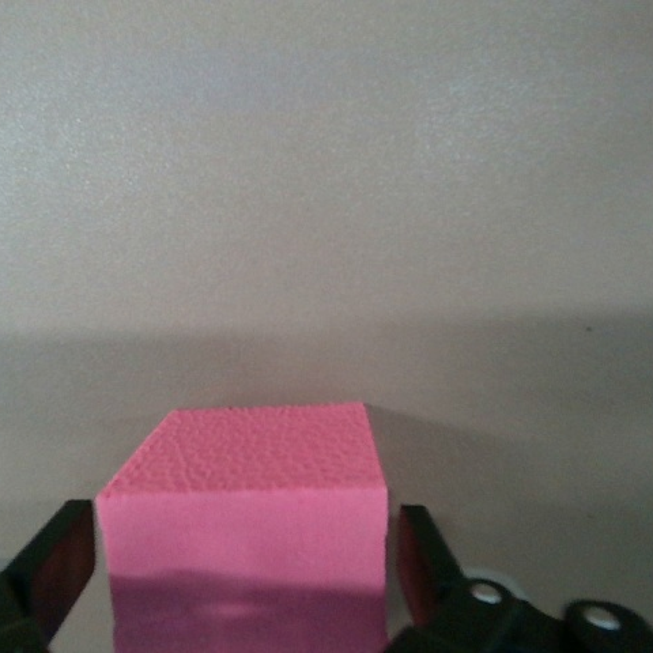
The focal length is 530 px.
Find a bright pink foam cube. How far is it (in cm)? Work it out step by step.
Pixel: (244, 520)
Edge pixels: (101, 528), (385, 528)
Span in the image = 385 - 101 = 284 px
True span ≈ 6.0 cm
Distance = focal length · true span / span in the image = 530 · 6.0 / 284 = 11.2 cm
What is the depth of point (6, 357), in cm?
16.5
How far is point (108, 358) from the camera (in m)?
0.163
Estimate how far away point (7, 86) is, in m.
0.152
